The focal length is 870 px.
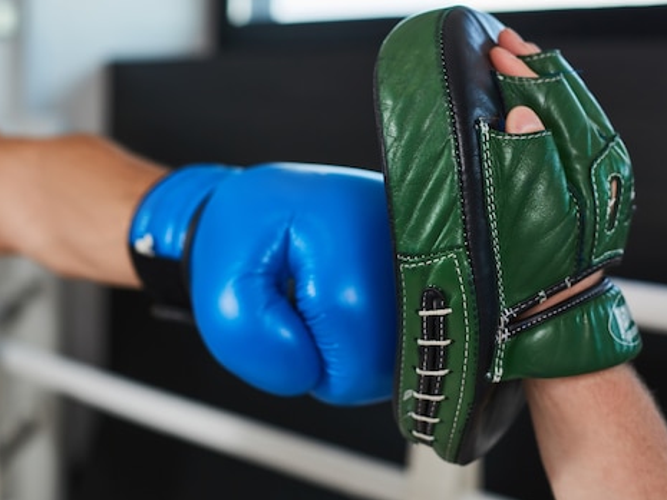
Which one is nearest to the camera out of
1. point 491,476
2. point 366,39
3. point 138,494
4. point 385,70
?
point 385,70

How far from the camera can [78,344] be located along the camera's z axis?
161cm

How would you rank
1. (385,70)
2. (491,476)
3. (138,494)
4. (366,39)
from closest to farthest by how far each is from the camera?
(385,70)
(491,476)
(366,39)
(138,494)

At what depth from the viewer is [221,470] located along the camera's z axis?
1.48 meters

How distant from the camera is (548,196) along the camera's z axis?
1.78ft

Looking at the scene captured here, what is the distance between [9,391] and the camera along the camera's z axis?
1407mm

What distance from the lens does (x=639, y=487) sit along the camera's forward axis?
0.58 meters

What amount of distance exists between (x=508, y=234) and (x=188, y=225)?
0.81ft

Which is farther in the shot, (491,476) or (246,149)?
(246,149)

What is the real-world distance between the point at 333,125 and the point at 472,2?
0.28m

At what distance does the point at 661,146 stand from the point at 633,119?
1.8 inches

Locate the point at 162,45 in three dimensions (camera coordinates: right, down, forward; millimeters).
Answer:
(-308, -370, 1576)

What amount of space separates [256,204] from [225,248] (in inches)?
1.5

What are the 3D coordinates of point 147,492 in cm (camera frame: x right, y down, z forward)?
(-34, 44, 158)

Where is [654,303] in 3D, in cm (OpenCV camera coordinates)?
(28, 5, 76)

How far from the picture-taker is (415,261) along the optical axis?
54 cm

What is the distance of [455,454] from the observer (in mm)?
591

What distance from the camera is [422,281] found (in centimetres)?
54

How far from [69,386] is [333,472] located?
43 centimetres

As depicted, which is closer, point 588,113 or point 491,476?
point 588,113

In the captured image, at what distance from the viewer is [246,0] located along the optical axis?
5.11 ft

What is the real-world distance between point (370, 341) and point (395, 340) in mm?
27

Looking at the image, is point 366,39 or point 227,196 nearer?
point 227,196
